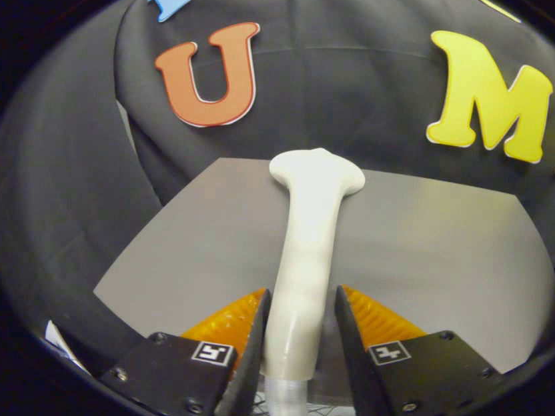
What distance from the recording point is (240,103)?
1.357 ft

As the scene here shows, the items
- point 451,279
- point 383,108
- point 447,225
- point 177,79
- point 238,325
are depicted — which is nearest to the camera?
point 238,325

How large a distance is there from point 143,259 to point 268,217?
0.422 feet

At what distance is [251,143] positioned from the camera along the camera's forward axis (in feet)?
1.580

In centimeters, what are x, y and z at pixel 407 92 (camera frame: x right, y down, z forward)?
(23.7, -25.7, 29.4)

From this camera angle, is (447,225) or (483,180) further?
(483,180)

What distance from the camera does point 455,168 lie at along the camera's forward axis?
36.0 centimetres

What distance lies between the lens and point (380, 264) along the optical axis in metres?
0.135

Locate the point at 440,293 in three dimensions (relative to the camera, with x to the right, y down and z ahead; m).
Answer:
(0.108, 0.069, 0.103)

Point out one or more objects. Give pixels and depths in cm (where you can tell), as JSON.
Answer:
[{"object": "white garment steamer", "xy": [306, 257]}, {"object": "bare grey counter", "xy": [441, 257], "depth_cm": 12.6}]

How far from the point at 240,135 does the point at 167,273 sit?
0.410m

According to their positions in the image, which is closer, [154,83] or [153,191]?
[154,83]

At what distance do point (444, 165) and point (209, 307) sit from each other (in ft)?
1.708

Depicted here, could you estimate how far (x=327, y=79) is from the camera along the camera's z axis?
331 mm

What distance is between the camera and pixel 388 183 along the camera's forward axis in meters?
0.211

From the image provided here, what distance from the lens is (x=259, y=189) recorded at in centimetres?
22.4

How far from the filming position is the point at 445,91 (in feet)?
0.837

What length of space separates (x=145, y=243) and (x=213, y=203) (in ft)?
0.286
